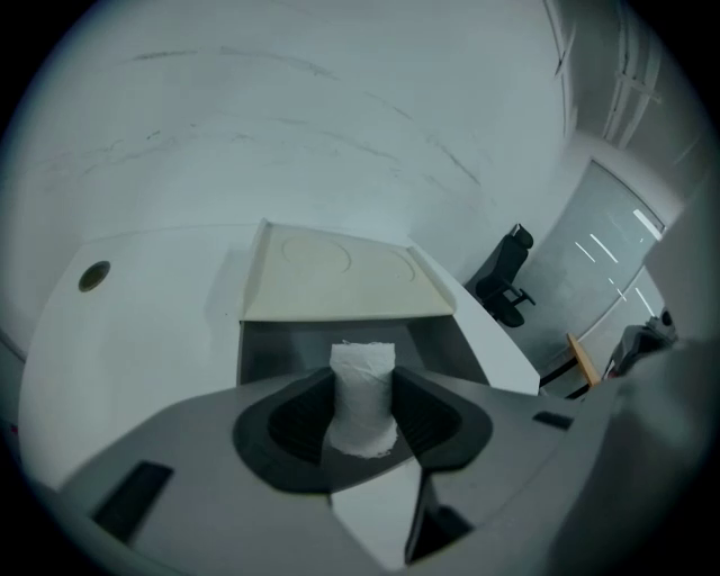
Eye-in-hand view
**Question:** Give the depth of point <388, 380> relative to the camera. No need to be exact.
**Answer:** 0.09 m

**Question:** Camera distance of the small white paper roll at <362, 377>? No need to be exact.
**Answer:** 0.09 m

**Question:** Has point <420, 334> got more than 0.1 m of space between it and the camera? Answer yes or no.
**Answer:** Yes

